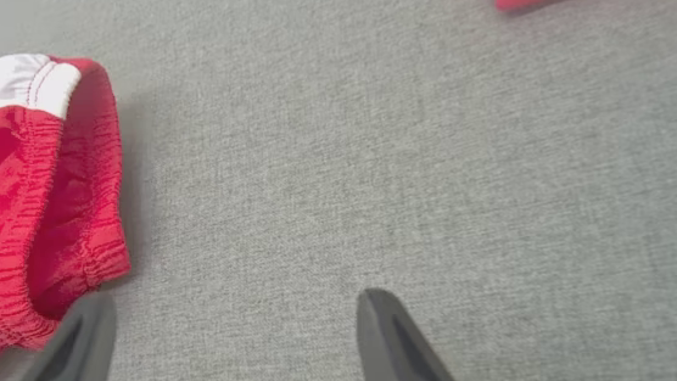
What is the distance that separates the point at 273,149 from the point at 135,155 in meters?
0.071

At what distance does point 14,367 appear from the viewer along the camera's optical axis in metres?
0.235

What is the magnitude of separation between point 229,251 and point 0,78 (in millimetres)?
121

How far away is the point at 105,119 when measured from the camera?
0.233 meters

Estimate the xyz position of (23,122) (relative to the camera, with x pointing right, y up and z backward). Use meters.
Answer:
(-0.122, 0.027, -0.218)

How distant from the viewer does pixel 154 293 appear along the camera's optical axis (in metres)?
0.216

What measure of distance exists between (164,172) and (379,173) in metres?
0.091

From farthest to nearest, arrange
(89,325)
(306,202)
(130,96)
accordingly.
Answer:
(130,96) > (306,202) > (89,325)

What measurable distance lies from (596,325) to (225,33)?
178 millimetres

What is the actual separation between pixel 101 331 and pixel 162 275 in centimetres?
13.0

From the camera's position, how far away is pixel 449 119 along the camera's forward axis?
192 millimetres

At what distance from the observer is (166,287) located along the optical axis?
0.701 feet

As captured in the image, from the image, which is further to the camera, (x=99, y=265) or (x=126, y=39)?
(x=126, y=39)

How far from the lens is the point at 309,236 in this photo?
197 millimetres

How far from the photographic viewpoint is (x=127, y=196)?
0.790ft

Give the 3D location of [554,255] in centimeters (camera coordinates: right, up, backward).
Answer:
(5.5, -1.7, -16.6)

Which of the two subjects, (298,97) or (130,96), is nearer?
(298,97)

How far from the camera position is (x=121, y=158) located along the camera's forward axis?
9.04 inches

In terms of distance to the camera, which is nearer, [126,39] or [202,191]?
[202,191]

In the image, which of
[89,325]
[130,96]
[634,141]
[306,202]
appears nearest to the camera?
[89,325]

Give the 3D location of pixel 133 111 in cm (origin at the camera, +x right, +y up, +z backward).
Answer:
(-9.2, 3.6, -26.2)

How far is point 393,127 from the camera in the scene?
0.199 metres

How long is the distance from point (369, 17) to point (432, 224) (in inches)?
3.31
